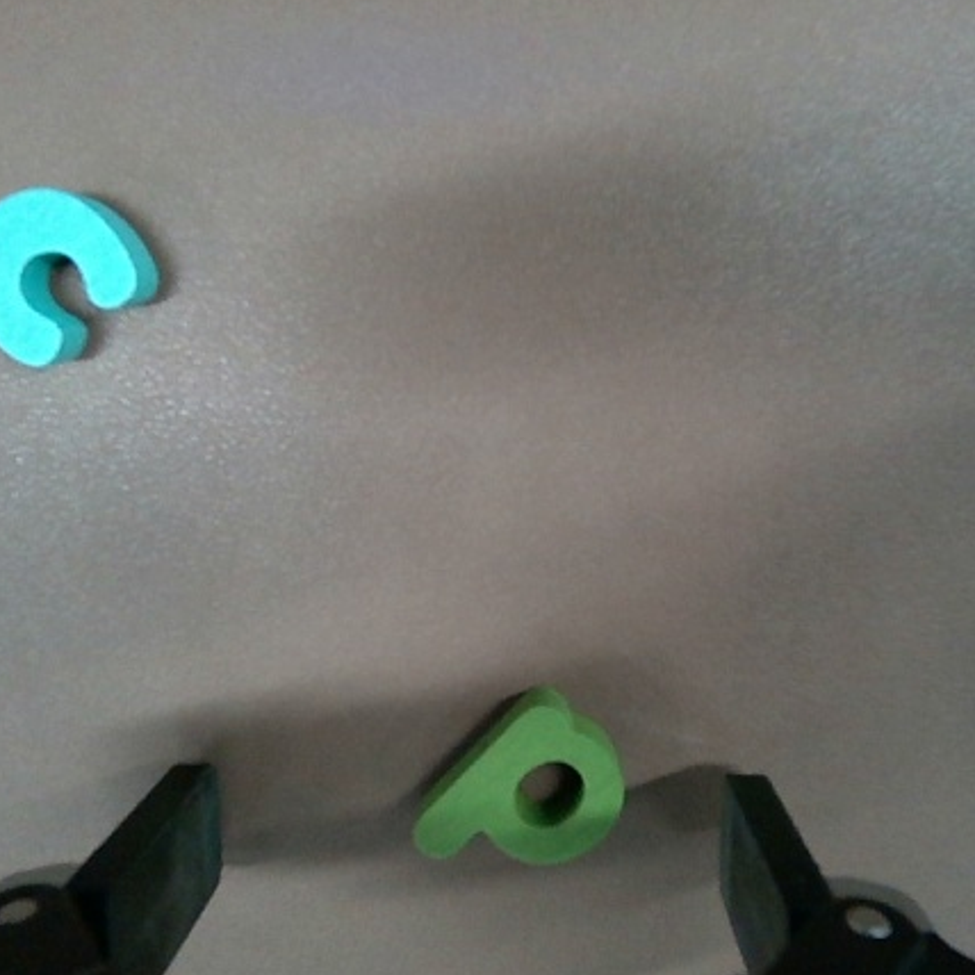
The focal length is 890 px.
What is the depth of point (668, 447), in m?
0.14
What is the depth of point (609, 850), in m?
0.15
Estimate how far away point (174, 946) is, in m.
0.13
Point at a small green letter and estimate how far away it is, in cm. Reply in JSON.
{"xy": [477, 798], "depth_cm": 14.0}
